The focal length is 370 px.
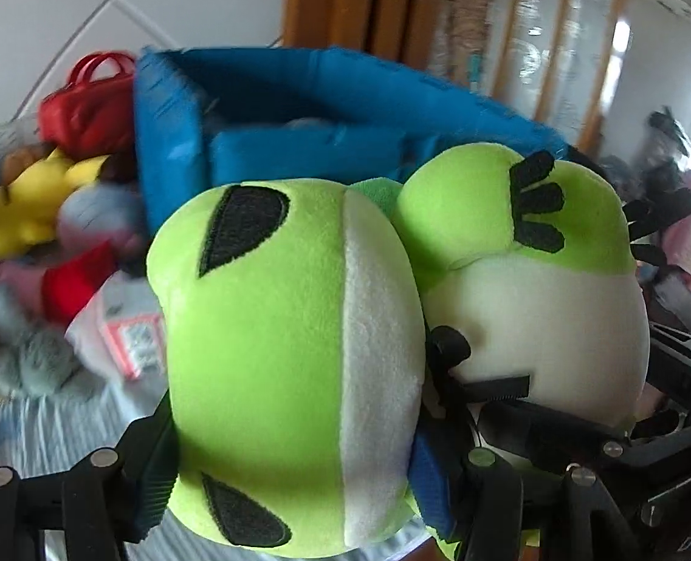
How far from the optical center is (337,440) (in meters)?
0.08

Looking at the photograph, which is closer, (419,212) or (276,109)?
(419,212)

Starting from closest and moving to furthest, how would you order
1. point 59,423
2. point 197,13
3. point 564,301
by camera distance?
point 564,301, point 59,423, point 197,13

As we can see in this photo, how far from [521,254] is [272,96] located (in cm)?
73.5

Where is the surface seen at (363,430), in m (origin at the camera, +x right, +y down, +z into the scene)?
(0.005, 0.036, 0.084)

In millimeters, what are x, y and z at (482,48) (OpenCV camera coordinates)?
(541, -848, 1129)

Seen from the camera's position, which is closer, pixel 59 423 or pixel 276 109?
pixel 59 423

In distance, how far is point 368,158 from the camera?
9.27 inches

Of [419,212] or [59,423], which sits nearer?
[419,212]

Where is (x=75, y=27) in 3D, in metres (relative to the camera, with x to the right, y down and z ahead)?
(-0.568, -0.581, 0.522)

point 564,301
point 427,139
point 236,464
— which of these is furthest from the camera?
point 427,139

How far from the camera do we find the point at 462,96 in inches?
18.12

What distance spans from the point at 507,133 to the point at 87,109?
70.1 centimetres

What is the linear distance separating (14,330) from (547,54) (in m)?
1.73

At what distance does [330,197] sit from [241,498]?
0.08 m

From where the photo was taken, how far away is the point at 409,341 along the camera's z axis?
9.2 cm

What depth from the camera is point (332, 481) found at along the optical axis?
8.3cm

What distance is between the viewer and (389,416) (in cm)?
8.7

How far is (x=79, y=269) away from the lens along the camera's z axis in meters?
0.35

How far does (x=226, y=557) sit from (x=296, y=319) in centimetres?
30.2

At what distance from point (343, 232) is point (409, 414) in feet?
0.16

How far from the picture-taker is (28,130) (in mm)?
573

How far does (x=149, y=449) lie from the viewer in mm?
70
